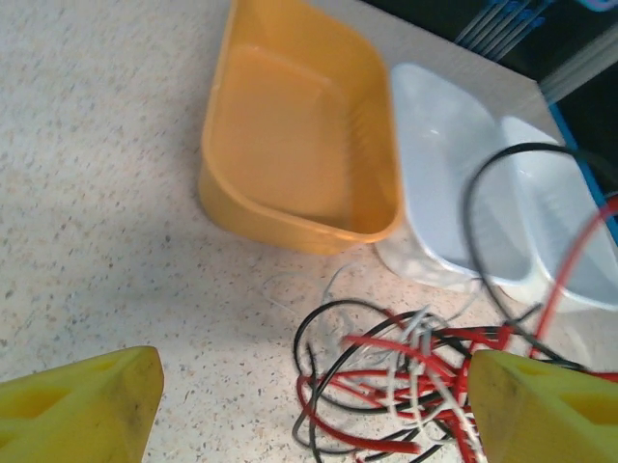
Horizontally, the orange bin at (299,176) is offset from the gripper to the left.
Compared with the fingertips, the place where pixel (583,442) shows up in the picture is lower.
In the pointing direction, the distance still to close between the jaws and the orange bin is 26.6 centimeters.
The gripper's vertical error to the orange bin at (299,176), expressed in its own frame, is 4.0 centimeters down.
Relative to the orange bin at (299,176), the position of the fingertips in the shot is lower.
